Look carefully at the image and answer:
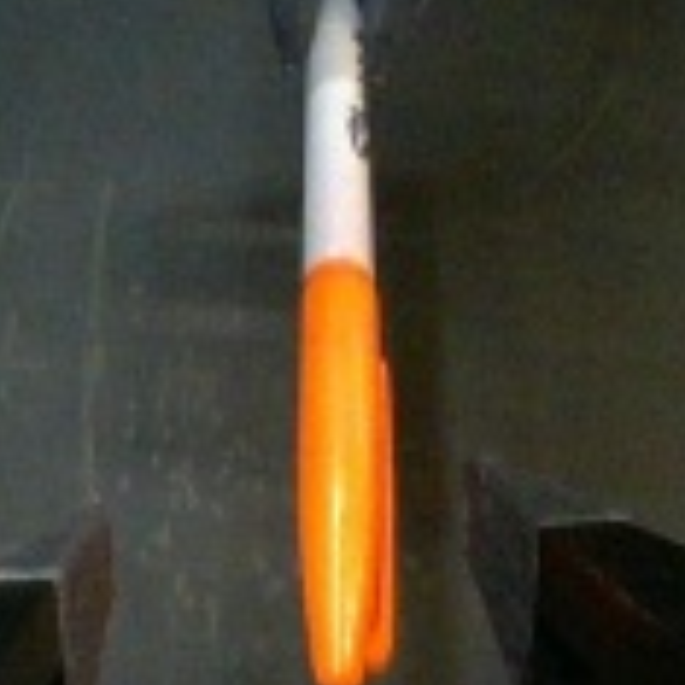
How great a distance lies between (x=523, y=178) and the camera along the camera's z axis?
0.260m

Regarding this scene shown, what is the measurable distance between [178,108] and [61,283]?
2.00 inches

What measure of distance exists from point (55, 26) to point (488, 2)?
0.128 meters

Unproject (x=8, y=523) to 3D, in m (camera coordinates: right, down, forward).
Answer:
(-0.083, 0.034, 0.222)

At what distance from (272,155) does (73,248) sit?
0.191 ft

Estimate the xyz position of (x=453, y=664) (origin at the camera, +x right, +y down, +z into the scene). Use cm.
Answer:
(2.6, 5.8, 22.2)

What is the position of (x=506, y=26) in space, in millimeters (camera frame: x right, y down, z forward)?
(48, -69, 276)

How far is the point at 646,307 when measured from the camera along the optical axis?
0.825ft

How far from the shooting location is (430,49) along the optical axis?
0.272 metres

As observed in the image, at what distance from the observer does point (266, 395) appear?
0.778 feet

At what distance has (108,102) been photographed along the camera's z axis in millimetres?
258

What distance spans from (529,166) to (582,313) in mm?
35

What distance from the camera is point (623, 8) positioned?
0.280 meters

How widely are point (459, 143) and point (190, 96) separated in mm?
77

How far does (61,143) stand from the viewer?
0.253 meters

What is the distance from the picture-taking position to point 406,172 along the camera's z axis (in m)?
0.259

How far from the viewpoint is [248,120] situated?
0.260m

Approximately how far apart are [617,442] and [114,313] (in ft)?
0.435
